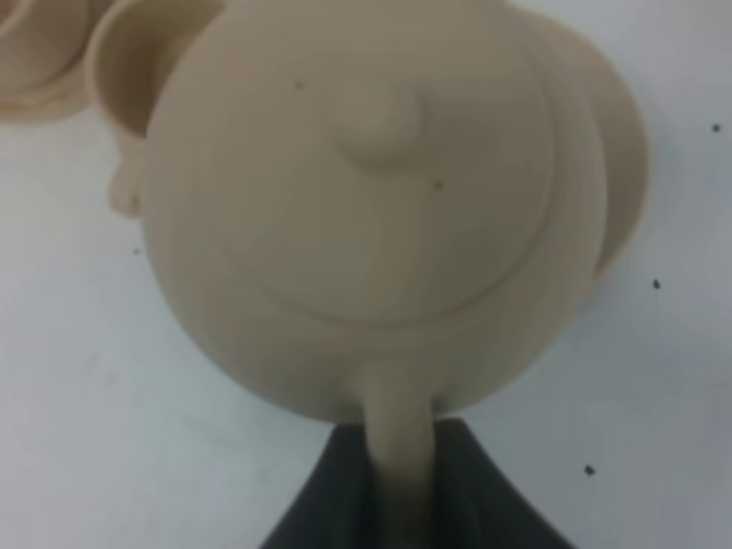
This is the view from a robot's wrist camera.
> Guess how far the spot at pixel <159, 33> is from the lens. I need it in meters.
0.223 m
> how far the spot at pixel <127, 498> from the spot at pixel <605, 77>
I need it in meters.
0.215 m
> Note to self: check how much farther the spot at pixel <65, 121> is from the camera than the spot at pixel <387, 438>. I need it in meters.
0.139 m
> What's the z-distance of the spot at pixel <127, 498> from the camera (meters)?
0.234 m
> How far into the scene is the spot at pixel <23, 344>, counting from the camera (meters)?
0.237 m
